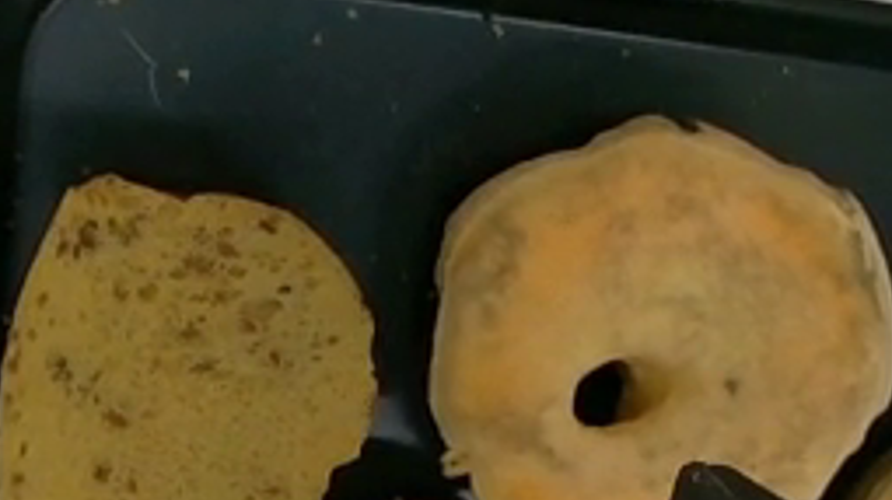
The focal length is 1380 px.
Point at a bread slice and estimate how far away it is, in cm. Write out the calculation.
Location: (187, 400)
Edge pixels: (1, 394), (327, 476)
Size in pixels = √((327 − 1)² + (476 − 394)²) = 336 px
True size ≈ 7.3 cm
Distance from the camera = focal length × true size ÷ size in pixels = 1380 × 7.3 ÷ 336 = 30.0 cm
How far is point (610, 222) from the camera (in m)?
0.301
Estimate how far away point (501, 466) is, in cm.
31.2
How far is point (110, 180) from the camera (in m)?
0.280
